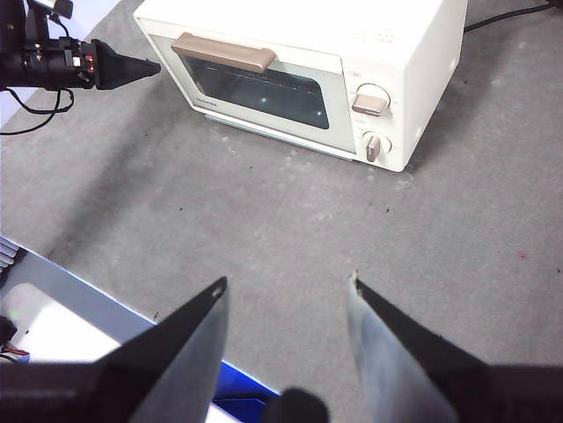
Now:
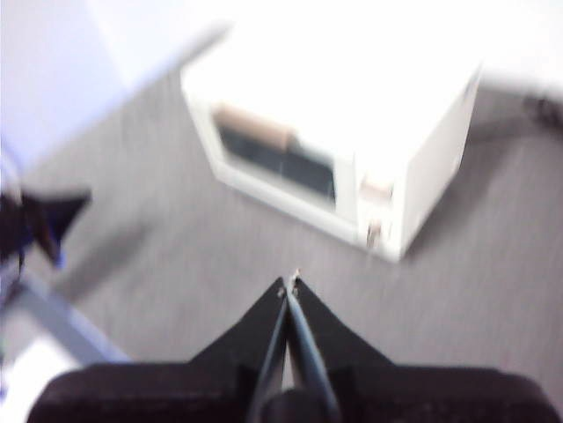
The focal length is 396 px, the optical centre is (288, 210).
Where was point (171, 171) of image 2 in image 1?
[144, 114]
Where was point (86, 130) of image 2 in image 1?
hidden
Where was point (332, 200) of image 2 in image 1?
[323, 121]
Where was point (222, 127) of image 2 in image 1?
[189, 57]
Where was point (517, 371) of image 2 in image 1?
[536, 271]
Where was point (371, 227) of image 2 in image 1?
[370, 148]
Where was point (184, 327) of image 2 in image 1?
[191, 277]
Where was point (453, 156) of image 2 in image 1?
[452, 49]
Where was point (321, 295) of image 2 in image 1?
[325, 224]
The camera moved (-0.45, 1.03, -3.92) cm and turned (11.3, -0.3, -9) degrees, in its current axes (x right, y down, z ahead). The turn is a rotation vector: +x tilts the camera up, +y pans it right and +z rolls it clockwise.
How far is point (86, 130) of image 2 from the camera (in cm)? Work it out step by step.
Match in image 1: hidden, so can't triangulate
Depth ≈ 89.4 cm
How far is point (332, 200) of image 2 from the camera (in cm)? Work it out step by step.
Match in image 1: (323, 121)
Lens distortion: small
Without the rotation = (323, 121) rotated by (-11.3, 0.3, 9) degrees = (331, 207)
Parallax in y = 207 − 200 = 7 px, too small to triangulate
Depth ≈ 55.1 cm
